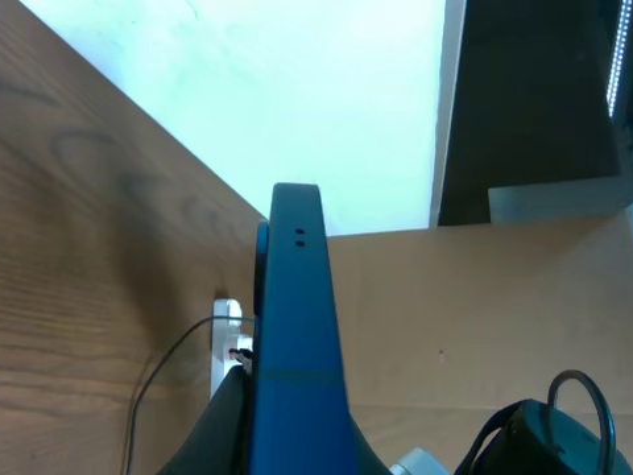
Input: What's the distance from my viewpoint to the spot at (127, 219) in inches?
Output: I'd estimate 18.8 inches.
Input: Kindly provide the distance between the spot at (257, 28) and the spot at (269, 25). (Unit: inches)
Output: approx 0.5 inches
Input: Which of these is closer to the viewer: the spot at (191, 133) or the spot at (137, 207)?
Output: That would be the spot at (137, 207).
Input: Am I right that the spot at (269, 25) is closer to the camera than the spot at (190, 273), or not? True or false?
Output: True
